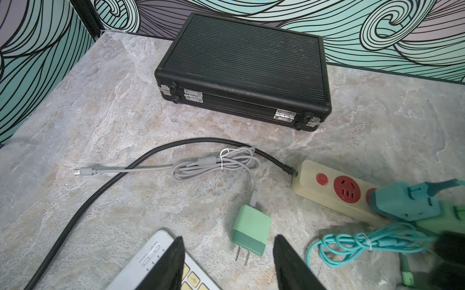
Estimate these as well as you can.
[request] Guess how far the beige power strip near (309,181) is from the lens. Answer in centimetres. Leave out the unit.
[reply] 23.7
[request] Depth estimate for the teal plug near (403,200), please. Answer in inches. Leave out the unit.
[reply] 7.2
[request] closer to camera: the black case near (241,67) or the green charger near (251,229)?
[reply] green charger
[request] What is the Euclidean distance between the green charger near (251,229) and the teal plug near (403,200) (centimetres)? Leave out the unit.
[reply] 17.3
